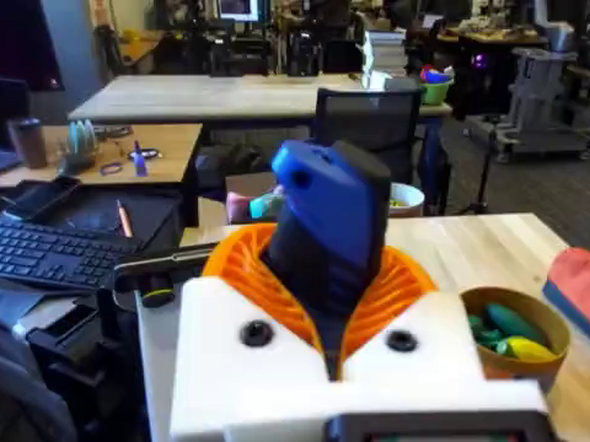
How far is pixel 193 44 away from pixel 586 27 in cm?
357.4

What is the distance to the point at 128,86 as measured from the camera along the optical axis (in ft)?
8.835

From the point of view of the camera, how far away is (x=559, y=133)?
3.732 meters

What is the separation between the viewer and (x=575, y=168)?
364.1 centimetres

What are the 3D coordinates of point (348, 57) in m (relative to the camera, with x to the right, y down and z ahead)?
(0.368, -1.128, 3.052)

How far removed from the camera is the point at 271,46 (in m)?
3.623

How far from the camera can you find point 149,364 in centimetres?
28.4

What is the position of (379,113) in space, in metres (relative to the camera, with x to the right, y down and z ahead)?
(0.359, -0.459, 1.891)

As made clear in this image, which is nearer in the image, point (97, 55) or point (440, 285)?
point (440, 285)

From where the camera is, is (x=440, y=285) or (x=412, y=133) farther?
(x=412, y=133)

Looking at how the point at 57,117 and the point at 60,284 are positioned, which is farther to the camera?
the point at 57,117

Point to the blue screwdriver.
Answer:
(327, 221)

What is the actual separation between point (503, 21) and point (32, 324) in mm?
5048

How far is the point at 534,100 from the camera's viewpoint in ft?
11.598

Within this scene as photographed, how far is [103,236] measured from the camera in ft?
2.849

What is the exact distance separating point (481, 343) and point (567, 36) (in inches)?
151.73

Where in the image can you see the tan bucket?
(515,334)

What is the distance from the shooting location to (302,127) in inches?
88.98

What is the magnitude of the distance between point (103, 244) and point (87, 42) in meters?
2.527
